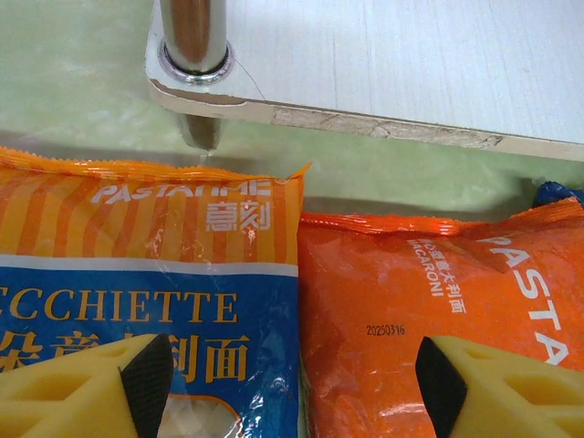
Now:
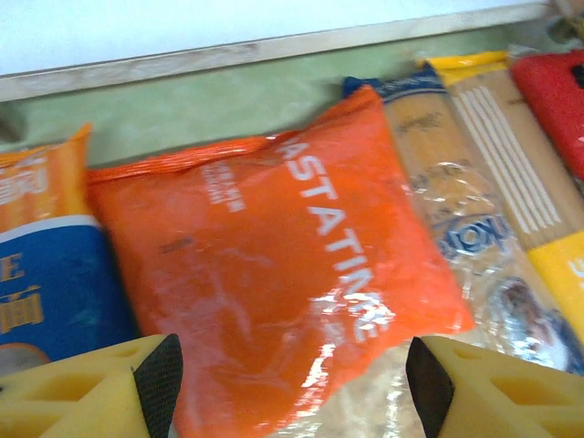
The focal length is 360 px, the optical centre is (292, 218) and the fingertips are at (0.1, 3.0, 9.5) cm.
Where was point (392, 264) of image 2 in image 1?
out of view
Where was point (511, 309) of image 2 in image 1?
out of view
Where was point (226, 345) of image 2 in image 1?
out of view
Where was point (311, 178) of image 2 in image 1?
[536, 297]
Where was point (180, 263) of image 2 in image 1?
[387, 352]
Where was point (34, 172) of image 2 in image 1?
[259, 205]
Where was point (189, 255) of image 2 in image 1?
[399, 347]
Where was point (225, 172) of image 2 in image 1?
[441, 260]
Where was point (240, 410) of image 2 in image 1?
out of view
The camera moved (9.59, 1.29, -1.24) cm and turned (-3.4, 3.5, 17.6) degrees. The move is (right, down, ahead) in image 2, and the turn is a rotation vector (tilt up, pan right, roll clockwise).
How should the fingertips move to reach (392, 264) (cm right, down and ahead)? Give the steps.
Match in image 1: out of view, so can't triangulate
Estimated depth ≈ 17.9 cm
Right of the camera = (x − centre x) × depth ÷ focal length = (392 − 292) × 17.9 ÷ 360 = 5.0 cm
Down from the camera = (y − centre y) × depth ÷ focal length = (264 − 218) × 17.9 ÷ 360 = 2.3 cm
Offset = (right, down, depth) − fingertips = (5.0, 2.3, 17.9) − (0.1, 3.0, 9.5) = (4.9, -0.7, 8.4) cm
Is that point where the fingertips would close? no
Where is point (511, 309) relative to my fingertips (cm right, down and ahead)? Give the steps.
Match in image 1: out of view, so can't triangulate
Estimated depth ≈ 20.6 cm
Right of the camera ≈ 12.7 cm
Down from the camera ≈ 5.3 cm
Offset = (right, down, depth) − fingertips = (12.7, 5.3, 20.6) − (0.1, 3.0, 9.5) = (12.6, 2.3, 11.1) cm
Is that point where the fingertips would close? no
